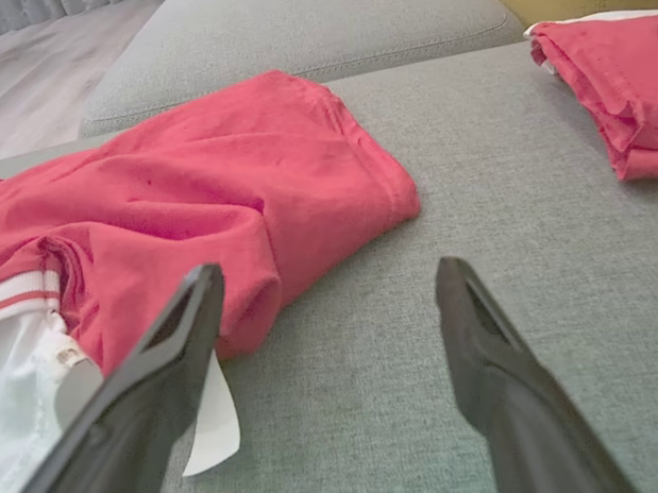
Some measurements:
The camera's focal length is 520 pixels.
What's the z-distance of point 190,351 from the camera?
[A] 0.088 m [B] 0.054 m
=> A
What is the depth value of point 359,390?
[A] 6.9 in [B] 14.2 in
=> A
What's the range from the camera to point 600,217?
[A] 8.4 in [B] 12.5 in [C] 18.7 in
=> A
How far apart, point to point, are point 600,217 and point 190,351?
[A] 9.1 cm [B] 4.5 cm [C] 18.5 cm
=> C
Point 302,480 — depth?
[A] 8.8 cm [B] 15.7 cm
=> B
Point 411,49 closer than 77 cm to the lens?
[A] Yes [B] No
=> A
